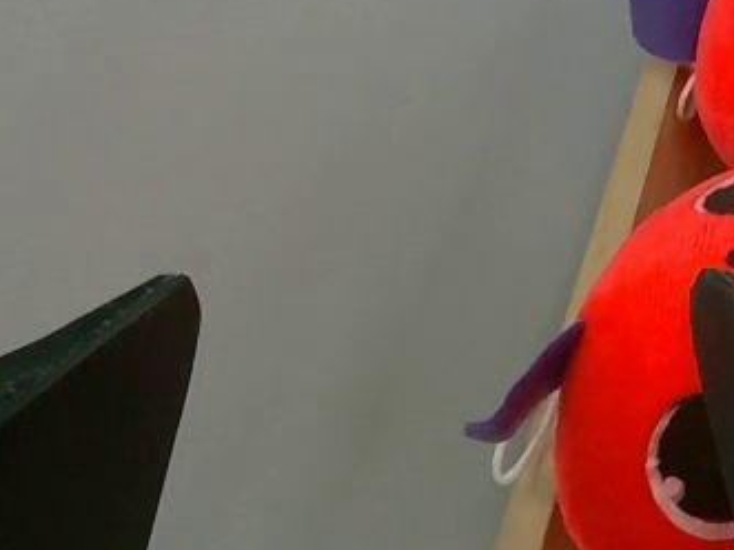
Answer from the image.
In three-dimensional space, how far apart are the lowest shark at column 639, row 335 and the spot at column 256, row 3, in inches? 12.4 in.
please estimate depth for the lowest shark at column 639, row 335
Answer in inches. 6.3 in.
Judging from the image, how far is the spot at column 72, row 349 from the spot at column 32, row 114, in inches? 10.1 in.
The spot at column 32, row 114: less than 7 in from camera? No.
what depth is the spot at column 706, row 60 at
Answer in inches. 9.2 in.
